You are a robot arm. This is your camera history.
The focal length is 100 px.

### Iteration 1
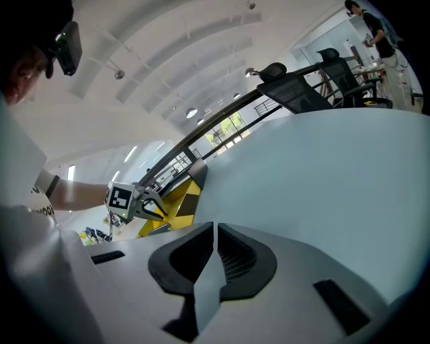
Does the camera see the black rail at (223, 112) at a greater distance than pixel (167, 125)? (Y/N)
N

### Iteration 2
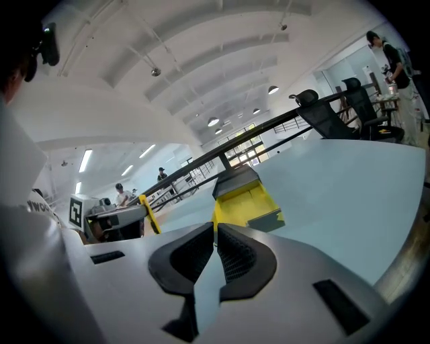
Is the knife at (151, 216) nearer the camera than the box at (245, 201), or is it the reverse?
the knife
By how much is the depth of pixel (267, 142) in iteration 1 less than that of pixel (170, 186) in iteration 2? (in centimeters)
216.3 cm
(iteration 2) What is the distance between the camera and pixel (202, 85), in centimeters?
322.1 cm
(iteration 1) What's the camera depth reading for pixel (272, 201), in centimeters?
14.1 cm
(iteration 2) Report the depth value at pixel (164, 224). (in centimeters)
57.2 cm
